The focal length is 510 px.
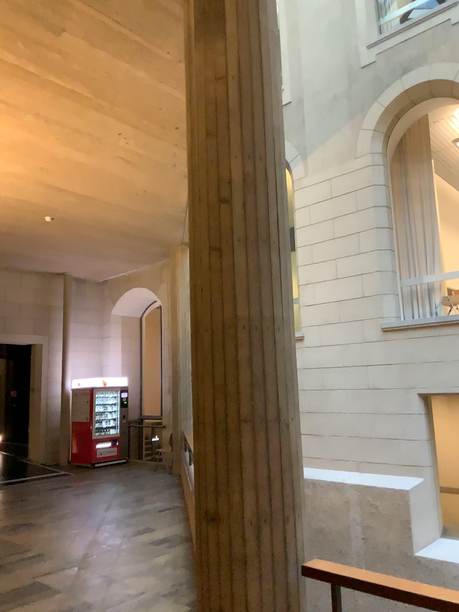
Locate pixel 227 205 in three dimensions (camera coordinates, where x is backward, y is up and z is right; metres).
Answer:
(-2.51, 0.46, -0.01)

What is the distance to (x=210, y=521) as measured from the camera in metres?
2.33

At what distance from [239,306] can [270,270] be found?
0.24 meters

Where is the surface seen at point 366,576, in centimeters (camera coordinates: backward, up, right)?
(-202, -110, 55)

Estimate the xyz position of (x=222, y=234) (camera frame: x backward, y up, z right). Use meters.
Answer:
(-2.50, 0.32, -0.03)

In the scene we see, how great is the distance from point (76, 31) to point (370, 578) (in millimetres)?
4497

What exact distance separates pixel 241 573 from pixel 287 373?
90 cm

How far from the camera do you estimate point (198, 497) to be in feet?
7.83

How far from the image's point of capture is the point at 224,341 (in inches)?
94.4

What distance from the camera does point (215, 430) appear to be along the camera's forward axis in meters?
2.38

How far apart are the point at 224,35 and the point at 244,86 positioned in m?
0.30

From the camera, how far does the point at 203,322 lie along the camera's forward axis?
245 centimetres

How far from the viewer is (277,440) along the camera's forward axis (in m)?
2.32

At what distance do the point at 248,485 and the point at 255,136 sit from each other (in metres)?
1.70

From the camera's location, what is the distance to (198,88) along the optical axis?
2.68 metres

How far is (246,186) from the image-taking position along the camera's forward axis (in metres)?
2.52

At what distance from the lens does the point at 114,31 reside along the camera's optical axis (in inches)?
173
